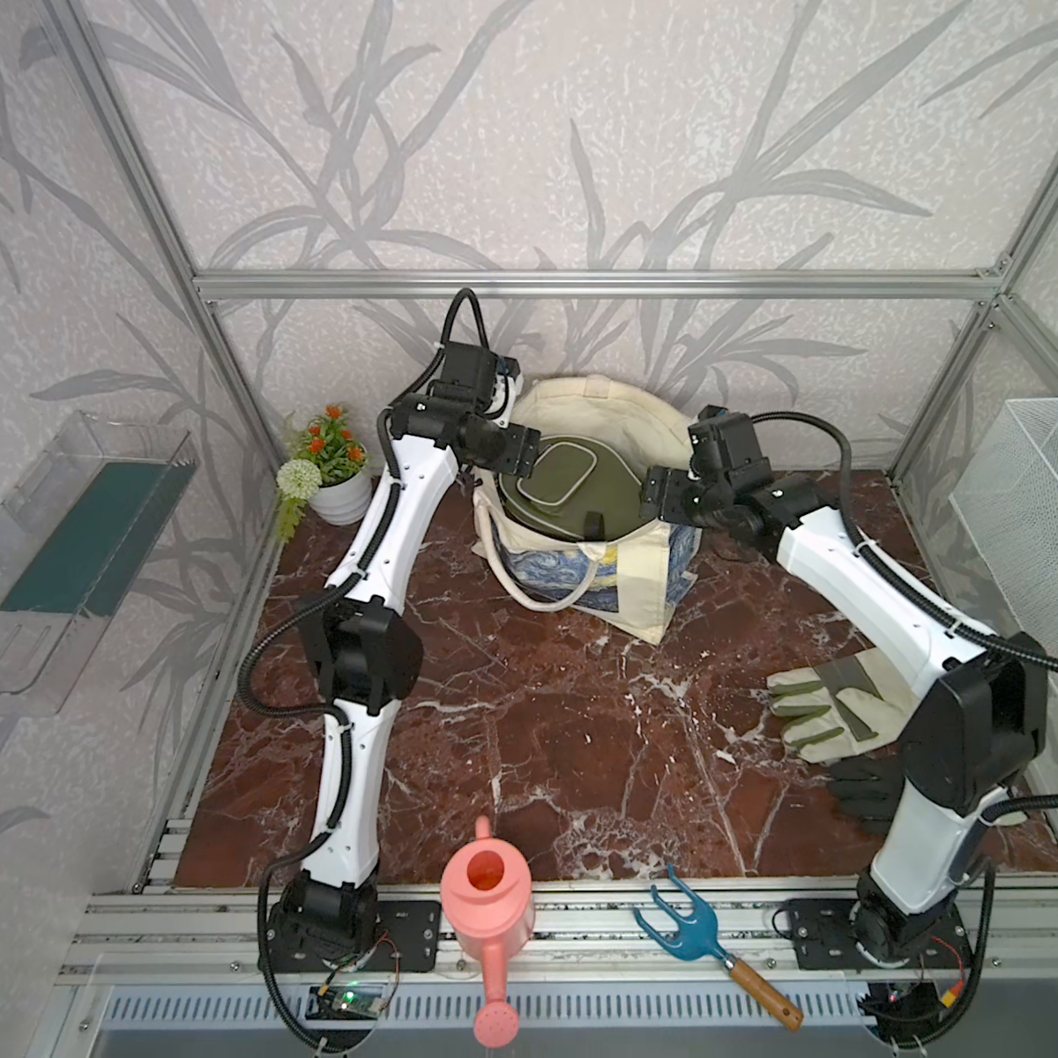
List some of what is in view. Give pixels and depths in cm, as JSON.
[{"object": "pink watering can", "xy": [488, 908], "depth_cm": 66.9}]
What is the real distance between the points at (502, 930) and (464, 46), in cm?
97.9
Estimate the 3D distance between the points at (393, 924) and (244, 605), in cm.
59.1
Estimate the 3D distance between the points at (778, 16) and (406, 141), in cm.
46.5
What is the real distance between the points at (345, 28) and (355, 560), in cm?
62.3
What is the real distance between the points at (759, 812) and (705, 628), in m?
0.279
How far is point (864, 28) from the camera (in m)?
0.746
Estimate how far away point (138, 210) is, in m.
0.855
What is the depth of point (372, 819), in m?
0.672
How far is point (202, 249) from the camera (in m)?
0.932
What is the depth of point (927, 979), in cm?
72.5
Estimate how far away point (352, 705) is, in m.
0.621
